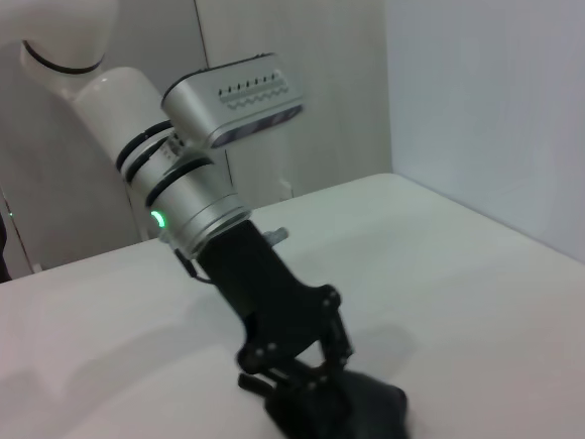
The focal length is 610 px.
Calculate the distance from pixel (542, 372) to pixel (132, 158). I need it in millimetres.
About 342 mm.
i need the depth for pixel (132, 158)
I need it in millimetres.
About 430 mm.
Where along the depth axis is pixel (373, 165), counting from the camera? I need it in millimetres.
About 1274 mm.
Which is closer to the camera if you compare pixel (542, 372) and pixel (352, 281)?
Pixel (542, 372).
